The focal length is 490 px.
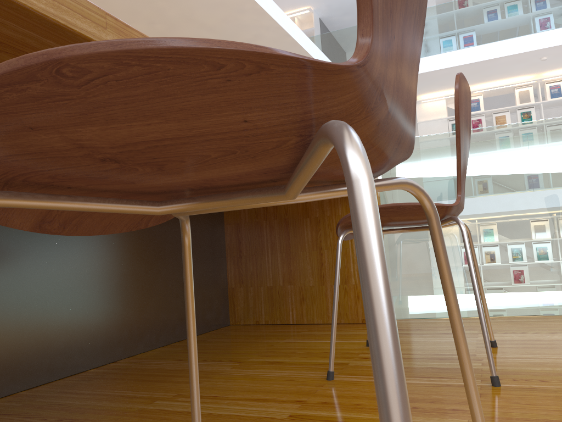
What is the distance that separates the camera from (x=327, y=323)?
2.07m

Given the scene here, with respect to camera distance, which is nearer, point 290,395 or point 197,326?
point 290,395

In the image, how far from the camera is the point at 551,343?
4.52 ft

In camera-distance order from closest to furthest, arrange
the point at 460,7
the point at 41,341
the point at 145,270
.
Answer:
the point at 41,341
the point at 145,270
the point at 460,7

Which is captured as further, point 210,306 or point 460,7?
point 460,7

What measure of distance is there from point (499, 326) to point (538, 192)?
0.58 metres

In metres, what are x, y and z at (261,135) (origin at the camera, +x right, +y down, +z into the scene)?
(-0.01, -0.04, 0.27)

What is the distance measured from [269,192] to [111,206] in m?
0.13

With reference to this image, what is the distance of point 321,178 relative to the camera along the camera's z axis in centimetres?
39

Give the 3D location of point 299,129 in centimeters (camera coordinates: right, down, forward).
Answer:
(1, -5, 27)

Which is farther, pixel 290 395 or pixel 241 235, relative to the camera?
pixel 241 235

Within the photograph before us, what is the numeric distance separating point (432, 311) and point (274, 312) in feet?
2.20

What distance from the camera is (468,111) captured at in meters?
1.19

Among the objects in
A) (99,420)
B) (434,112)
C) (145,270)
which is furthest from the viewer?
(434,112)

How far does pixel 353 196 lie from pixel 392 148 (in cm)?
20

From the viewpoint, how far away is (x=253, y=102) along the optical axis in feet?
0.79

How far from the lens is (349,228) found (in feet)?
4.06

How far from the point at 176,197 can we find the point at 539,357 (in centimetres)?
113

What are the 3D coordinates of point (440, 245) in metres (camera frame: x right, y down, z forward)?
(0.16, 0.03, 0.48)

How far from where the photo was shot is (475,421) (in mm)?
487

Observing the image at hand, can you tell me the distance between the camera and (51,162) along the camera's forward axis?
31 centimetres

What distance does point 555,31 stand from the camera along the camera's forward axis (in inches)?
247

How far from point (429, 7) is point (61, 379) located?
7.17 metres
